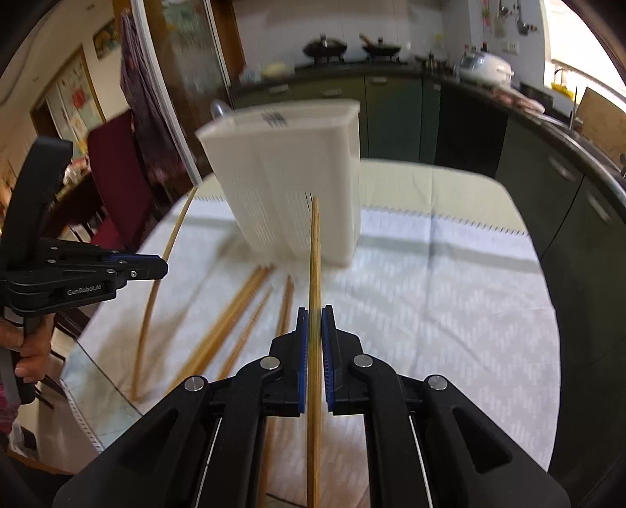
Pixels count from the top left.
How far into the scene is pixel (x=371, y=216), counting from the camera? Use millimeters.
It's 306 millimeters away.
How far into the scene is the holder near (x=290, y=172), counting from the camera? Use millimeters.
It's 184 millimeters away.
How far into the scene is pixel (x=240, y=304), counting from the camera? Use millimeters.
It's 245 millimeters away.
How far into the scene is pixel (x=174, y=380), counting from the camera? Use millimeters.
It's 194 millimeters away.
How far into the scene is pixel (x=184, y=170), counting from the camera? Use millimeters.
It's 1114 millimeters away.
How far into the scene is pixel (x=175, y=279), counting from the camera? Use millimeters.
It's 287 millimeters away.
